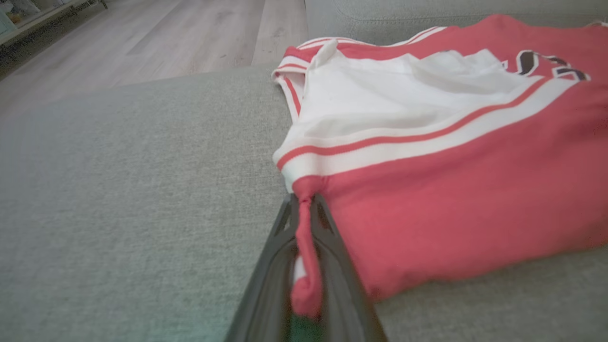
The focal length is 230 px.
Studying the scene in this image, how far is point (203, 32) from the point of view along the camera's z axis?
1295 millimetres

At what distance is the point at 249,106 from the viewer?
16.0 cm

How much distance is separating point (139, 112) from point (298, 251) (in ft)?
0.577

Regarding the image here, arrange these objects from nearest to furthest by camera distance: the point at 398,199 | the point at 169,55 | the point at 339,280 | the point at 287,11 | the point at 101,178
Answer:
the point at 339,280 < the point at 398,199 < the point at 101,178 < the point at 169,55 < the point at 287,11

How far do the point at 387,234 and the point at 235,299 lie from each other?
0.190 feet

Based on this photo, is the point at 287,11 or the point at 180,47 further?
the point at 287,11

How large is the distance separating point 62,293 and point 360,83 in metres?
0.172

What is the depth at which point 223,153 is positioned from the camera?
0.419ft

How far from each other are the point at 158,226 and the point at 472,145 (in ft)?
0.459

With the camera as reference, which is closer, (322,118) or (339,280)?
(339,280)

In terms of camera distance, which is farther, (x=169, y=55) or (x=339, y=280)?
(x=169, y=55)

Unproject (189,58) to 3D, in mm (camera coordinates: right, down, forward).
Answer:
(-546, -590, 1094)

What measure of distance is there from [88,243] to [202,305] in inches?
2.63

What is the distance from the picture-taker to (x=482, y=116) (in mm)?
104

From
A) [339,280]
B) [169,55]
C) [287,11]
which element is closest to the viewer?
[339,280]

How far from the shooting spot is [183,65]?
1.054m

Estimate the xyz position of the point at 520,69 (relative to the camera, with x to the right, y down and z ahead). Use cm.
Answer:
(13.8, -7.1, 14.0)

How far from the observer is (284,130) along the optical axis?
13.5 centimetres

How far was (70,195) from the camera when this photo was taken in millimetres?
122

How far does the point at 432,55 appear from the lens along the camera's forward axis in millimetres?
153

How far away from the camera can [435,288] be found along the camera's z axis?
2.96 inches

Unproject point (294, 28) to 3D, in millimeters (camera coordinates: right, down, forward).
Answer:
(-49, -817, 1228)

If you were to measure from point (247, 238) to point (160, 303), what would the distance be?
3.7 cm
